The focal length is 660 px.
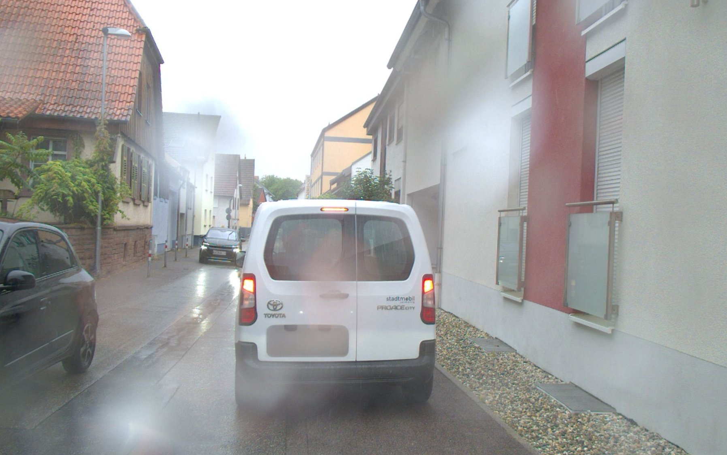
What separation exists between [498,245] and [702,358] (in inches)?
207

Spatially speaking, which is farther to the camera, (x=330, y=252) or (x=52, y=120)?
(x=52, y=120)

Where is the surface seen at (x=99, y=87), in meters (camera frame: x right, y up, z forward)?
(-7.79, 3.94, 19.49)

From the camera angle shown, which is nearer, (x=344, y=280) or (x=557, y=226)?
(x=344, y=280)

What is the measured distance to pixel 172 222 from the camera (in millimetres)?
41461

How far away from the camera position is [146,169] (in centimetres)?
2440

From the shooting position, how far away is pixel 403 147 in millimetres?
20905

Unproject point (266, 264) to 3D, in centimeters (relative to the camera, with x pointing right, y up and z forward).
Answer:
(-80, -29, 544)

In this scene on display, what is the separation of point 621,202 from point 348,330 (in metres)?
2.70

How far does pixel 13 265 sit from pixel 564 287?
18.4ft

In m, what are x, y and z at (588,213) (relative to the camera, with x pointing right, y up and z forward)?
(2.37, 0.14, 6.83)

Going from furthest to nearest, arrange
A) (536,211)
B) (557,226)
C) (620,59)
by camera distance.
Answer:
(536,211), (557,226), (620,59)

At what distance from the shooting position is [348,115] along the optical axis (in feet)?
178

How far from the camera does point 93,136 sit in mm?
18889

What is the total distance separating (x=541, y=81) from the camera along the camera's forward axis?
27.1 ft

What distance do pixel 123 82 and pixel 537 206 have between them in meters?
15.5

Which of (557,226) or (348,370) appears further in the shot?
(557,226)

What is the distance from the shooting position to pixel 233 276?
533cm

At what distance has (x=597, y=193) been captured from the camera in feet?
22.4

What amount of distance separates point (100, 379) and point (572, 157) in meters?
5.51

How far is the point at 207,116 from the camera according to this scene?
59.6 m

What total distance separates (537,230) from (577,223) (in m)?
1.36

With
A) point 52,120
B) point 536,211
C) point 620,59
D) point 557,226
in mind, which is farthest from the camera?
point 52,120
